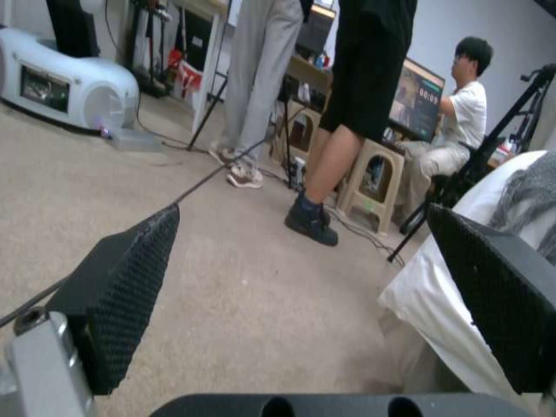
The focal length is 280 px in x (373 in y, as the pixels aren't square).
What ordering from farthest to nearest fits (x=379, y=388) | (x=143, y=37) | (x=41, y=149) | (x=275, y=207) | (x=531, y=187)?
(x=143, y=37)
(x=275, y=207)
(x=41, y=149)
(x=379, y=388)
(x=531, y=187)

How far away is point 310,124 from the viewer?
6.774ft

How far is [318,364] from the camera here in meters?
0.660

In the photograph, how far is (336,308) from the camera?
0.887 metres

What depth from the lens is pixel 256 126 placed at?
1.459m

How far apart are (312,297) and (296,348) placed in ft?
0.735

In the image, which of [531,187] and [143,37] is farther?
[143,37]

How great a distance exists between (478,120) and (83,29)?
2384mm

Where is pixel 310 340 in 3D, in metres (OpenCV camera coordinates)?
(0.079, 0.252, 0.715)

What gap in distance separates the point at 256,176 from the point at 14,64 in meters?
1.054

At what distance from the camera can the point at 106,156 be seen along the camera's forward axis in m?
1.084

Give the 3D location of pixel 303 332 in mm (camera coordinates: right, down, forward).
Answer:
(63, 241, 735)

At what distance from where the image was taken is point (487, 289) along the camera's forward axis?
0.087 meters

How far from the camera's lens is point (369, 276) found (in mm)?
1184

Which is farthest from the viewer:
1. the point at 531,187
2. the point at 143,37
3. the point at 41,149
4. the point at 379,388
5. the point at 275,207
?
the point at 143,37

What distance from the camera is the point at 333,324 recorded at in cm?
81.8

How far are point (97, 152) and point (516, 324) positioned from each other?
4.187 ft

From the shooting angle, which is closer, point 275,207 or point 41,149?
point 41,149

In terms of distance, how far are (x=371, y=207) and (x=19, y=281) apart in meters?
1.525

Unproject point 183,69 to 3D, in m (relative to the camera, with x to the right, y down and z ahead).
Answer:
(-0.864, -0.954, 2.531)

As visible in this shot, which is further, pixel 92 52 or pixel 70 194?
pixel 92 52

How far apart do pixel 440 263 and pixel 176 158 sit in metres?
1.200

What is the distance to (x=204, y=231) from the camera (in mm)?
926
